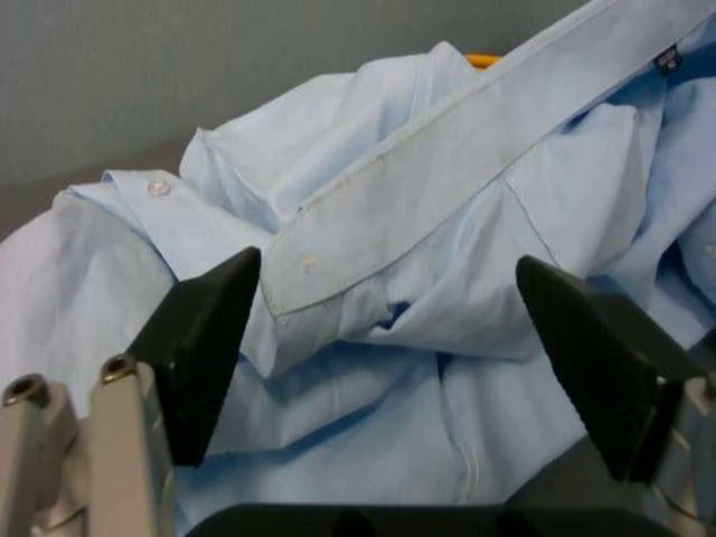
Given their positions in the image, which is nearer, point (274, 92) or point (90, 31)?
point (90, 31)

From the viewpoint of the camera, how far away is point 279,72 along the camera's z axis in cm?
48.5

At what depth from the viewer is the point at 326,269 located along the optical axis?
0.481 ft

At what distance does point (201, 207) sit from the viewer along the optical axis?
0.633 feet

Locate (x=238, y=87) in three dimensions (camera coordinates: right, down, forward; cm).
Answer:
(-14.9, -17.8, 47.1)

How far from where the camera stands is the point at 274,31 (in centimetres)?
46.2

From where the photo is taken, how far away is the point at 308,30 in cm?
47.9

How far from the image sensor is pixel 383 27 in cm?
51.9

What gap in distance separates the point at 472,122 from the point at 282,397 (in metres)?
0.123

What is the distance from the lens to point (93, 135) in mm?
426

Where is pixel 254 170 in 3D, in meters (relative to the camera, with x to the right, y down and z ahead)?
(-0.060, -0.046, 0.221)

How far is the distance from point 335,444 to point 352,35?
0.459m

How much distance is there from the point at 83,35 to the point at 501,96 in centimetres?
43.4

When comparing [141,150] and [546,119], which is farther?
[141,150]

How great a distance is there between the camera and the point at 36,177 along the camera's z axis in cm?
41.8

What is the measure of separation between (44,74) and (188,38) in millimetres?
148

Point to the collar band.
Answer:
[448, 169]

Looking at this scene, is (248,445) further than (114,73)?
No
